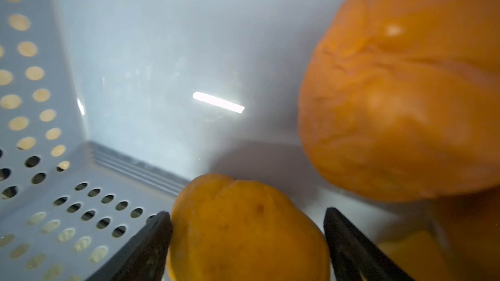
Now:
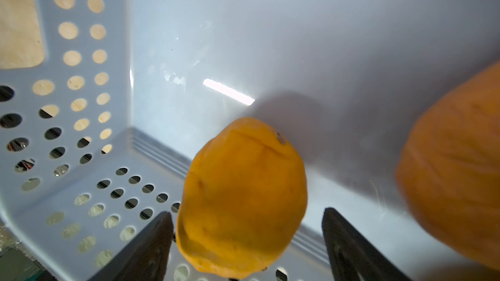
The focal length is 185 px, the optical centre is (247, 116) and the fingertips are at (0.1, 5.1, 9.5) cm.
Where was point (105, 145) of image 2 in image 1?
[60, 162]
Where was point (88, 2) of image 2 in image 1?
[10, 20]
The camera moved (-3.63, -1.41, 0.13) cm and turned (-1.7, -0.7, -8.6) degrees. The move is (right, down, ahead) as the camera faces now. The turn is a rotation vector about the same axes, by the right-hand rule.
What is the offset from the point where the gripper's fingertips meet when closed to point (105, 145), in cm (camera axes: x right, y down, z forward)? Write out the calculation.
In image 1: (60, 162)
Lens distortion: small
Corrected for the turn = (60, 162) rotated by (1.7, 0.7, 8.6) degrees = (61, 128)
Shift in x = 61 - 105 = -44 px
Pixels from centre = 61 - 247 = -186 px
Depth = (focal length * move right - pixels from centre * move ahead) / shift = (185 * (-3.63) - (-186) * 0.13) / (-44) = (-671.55 - (-24.18)) / (-44) = -647.37 / (-44) = 14.7 cm
Right of the camera = (x - centre x) * depth / focal length = (105 - 247) * 14.7 / 185 = -11.3 cm
Down from the camera = (y - centre y) * depth / focal length = (145 - 116) * 14.7 / 185 = 2.3 cm
From the fingertips = (right, down, depth) - fingertips = (-11.3, 2.3, 14.7) - (0.1, 5.1, 9.5) = (-11.4, -2.8, 5.2) cm
Would closing now pinch that exact spot? no
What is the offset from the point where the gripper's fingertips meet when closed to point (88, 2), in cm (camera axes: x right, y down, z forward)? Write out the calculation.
In image 1: (10, 20)
Lens distortion: small
Corrected for the turn = (10, 20) rotated by (1.7, 0.7, 8.6) degrees = (29, -20)
Shift in x = 29 - 88 = -59 px
Pixels from centre = 29 - 247 = -218 px
Depth = (focal length * move right - pixels from centre * move ahead) / shift = (185 * (-3.63) - (-218) * 0.13) / (-59) = (-671.55 - (-28.34)) / (-59) = -643.21 / (-59) = 10.9 cm
Right of the camera ≈ -9.4 cm
Down from the camera ≈ -6.3 cm
From the fingertips = (right, down, depth) - fingertips = (-9.4, -6.3, 10.9) - (0.1, 5.1, 9.5) = (-9.5, -11.4, 1.4) cm
Would closing now pinch that exact spot? no
